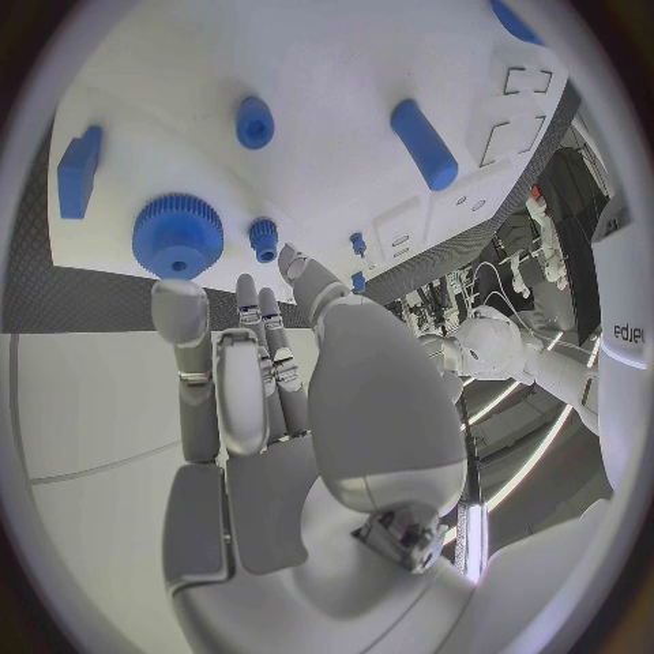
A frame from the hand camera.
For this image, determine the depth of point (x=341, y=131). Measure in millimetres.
About 77 millimetres
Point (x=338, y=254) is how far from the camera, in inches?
About 8.6 inches
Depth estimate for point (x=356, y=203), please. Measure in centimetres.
About 14.3 centimetres
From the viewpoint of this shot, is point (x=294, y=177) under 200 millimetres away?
Yes
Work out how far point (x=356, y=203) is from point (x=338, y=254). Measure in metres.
About 0.076 metres
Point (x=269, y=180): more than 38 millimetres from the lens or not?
Yes
